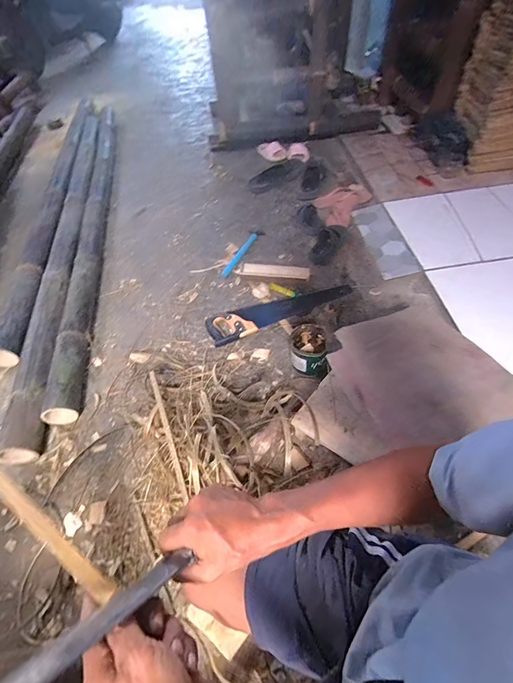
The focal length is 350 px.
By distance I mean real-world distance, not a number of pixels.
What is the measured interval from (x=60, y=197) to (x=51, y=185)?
0.374 feet

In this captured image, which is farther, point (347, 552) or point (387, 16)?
point (387, 16)

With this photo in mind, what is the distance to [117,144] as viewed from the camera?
173.2 centimetres

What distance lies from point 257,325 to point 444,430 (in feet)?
1.921

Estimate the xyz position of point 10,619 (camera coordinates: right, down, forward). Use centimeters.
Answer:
(-49.2, 55.6, 69.0)

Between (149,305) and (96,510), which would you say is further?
(149,305)

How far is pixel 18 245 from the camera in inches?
52.60

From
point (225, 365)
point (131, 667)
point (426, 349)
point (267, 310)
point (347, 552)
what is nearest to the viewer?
point (131, 667)

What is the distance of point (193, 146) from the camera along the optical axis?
5.480 feet

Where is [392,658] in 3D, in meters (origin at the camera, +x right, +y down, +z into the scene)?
(0.139, 0.324, 0.352)

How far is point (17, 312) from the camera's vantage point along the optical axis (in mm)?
1085

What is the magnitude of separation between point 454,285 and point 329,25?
1208mm

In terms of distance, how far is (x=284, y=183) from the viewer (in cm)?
142.2

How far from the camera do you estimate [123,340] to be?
1.097 m

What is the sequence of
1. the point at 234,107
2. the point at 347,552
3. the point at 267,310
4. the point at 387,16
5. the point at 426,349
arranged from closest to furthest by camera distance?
the point at 347,552
the point at 426,349
the point at 267,310
the point at 387,16
the point at 234,107

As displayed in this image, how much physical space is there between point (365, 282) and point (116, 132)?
1.545 metres

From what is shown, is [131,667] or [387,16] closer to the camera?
[131,667]

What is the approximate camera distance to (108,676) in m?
0.265

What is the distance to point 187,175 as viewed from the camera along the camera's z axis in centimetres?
156.0

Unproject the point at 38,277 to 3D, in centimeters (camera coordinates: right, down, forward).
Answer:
(-74.1, -21.9, 117.3)

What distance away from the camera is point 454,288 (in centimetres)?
102.8

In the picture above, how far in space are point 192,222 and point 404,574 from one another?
1292 mm

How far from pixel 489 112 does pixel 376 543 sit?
1342 millimetres
